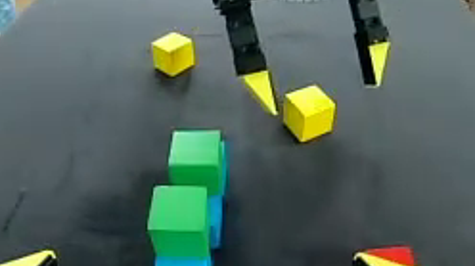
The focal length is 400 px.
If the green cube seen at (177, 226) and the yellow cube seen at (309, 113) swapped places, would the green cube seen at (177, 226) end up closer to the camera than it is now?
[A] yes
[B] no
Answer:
[B] no
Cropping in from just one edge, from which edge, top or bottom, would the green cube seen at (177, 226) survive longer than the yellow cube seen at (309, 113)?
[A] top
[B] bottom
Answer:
[A] top
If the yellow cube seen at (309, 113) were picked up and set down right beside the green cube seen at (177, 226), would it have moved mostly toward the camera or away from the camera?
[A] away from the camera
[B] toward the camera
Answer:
[B] toward the camera
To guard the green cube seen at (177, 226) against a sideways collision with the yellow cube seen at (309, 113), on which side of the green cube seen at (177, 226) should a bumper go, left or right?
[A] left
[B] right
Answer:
[B] right
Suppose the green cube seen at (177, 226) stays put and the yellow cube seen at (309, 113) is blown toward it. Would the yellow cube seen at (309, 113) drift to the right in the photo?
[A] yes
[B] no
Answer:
[B] no
